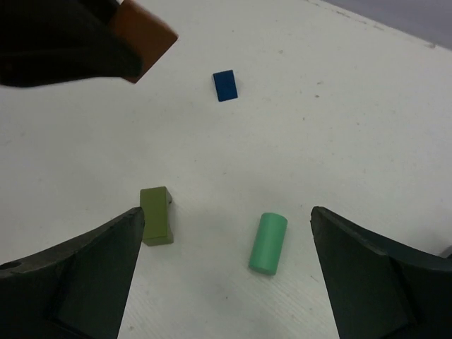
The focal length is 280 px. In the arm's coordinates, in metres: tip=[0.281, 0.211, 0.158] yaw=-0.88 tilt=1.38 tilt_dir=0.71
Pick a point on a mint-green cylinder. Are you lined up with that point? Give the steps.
Mint-green cylinder: at (265, 253)
Going straight down, the gripper lands at: (243, 266)
Gap right in the image ~ 0.024 m
Gap up in the image ~ 0.006 m
Image right, in the arm's axes = (cos(yaw), sin(yaw)) = (cos(-0.88), sin(-0.88)) = (0.637, -0.771)
Image up, in the arm's axes = (-sin(yaw), cos(yaw)) = (0.771, 0.637)
Move = gap right * image right + gap up * image up = 0.024 * (0.637, -0.771) + 0.006 * (0.771, 0.637) = (0.020, -0.015) m
Target = tip + move = (0.281, 0.211) + (0.020, -0.015) = (0.301, 0.196) m
Length of the move = sqrt(0.020**2 + (-0.015)**2) = 0.025 m
Lined up (within 0.02 m)? 0.025 >= 0.02, so no
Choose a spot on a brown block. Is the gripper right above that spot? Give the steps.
Brown block: at (140, 28)
Going straight down, the gripper lands at: (243, 266)
Gap right in the image ~ -0.057 m
Gap up in the image ~ 0.116 m
Image right, in the arm's axes = (cos(yaw), sin(yaw)) = (cos(-0.88), sin(-0.88)) = (0.637, -0.771)
Image up, in the arm's axes = (-sin(yaw), cos(yaw)) = (0.771, 0.637)
Move = gap right * image right + gap up * image up = -0.057 * (0.637, -0.771) + 0.116 * (0.771, 0.637) = (0.053, 0.118) m
Target = tip + move = (0.281, 0.211) + (0.053, 0.118) = (0.334, 0.329) m
Length of the move = sqrt(0.053**2 + 0.118**2) = 0.129 m
Lined up (within 0.02 m)? 0.129 >= 0.02, so no
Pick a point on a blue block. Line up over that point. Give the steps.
Blue block: at (224, 82)
Going straight down, the gripper lands at: (243, 266)
Gap right in the image ~ -0.021 m
Gap up in the image ~ 0.257 m
Image right, in the arm's axes = (cos(yaw), sin(yaw)) = (cos(-0.88), sin(-0.88)) = (0.637, -0.771)
Image up, in the arm's axes = (-sin(yaw), cos(yaw)) = (0.771, 0.637)
Move = gap right * image right + gap up * image up = -0.021 * (0.637, -0.771) + 0.257 * (0.771, 0.637) = (0.185, 0.180) m
Target = tip + move = (0.281, 0.211) + (0.185, 0.180) = (0.466, 0.391) m
Length of the move = sqrt(0.185**2 + 0.180**2) = 0.258 m
Lined up to begin with (within 0.02 m)? 0.258 >= 0.02, so no
